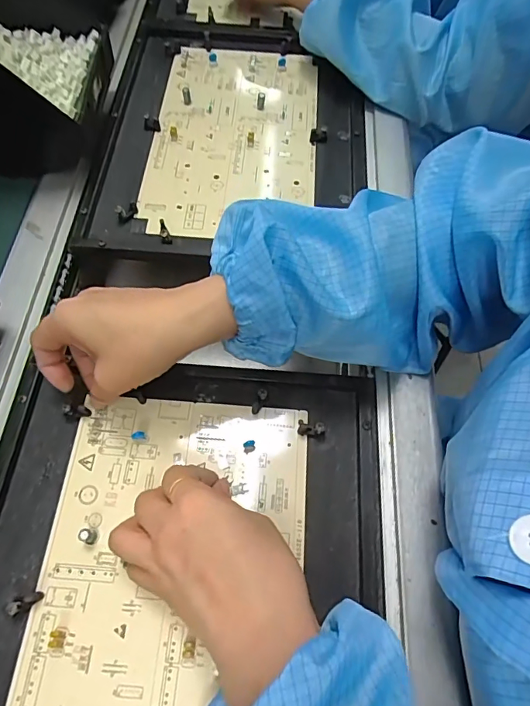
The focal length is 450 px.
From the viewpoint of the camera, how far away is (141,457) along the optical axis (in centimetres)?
33.4

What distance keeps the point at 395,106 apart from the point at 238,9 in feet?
0.845

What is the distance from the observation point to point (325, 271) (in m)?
0.285

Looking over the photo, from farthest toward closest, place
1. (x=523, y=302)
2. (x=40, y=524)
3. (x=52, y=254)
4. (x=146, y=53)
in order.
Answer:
(x=146, y=53) > (x=52, y=254) > (x=40, y=524) > (x=523, y=302)

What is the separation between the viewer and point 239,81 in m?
0.520

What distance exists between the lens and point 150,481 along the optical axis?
1.071ft

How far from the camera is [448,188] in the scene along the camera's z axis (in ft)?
0.980

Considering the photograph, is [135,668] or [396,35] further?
[396,35]

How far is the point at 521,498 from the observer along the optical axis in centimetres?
19.0

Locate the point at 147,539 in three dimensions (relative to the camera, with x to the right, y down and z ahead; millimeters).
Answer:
(-69, 110, 264)

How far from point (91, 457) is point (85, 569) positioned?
0.075 meters

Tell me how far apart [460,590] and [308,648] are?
74 mm

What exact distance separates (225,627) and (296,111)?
49.5 cm

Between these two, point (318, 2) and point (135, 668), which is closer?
point (135, 668)

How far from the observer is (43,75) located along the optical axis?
1.385 ft

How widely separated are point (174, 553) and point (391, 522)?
157 mm

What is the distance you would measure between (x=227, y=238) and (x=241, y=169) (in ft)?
0.627

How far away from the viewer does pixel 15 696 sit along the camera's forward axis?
26.9 cm

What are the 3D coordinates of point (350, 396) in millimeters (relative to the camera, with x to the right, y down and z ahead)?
(69, 35, 359)

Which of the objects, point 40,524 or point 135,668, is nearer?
point 135,668

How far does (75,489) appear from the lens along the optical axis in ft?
1.055

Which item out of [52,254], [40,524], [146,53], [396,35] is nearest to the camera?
[40,524]

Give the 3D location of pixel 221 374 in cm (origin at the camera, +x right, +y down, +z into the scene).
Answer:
(-3.4, 1.7, 35.7)
